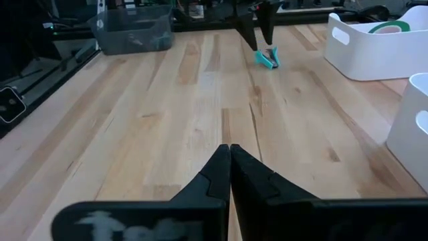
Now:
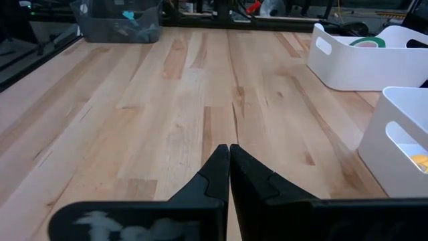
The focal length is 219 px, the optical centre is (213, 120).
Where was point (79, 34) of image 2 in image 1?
[97, 48]
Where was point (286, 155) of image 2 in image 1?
[309, 153]
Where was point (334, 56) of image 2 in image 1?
[353, 46]
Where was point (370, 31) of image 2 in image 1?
[391, 14]
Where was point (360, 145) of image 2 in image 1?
[389, 138]
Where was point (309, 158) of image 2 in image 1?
[334, 155]
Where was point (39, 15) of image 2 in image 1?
[61, 34]
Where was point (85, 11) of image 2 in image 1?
[101, 26]
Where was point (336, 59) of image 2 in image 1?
[355, 49]
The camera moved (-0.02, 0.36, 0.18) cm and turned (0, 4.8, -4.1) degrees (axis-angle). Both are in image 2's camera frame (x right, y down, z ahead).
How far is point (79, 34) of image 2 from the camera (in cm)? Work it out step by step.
Match in image 1: (97, 48)
Lens distortion: small
Corrected for the turn = (97, 48) rotated by (0, -4.8, 4.1) degrees = (78, 35)
Disparity in x = 78 - 79 = -1 px, too small to triangulate
Depth by eye ≈ 54.7 cm
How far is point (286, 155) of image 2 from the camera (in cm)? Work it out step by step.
Match in image 1: (309, 153)
Lens distortion: small
Corrected for the turn = (309, 153) rotated by (0, -4.8, 4.1) degrees = (285, 158)
Disparity in y = 158 - 155 = 3 px, too small to triangulate
Depth by eye ≈ 26.1 cm
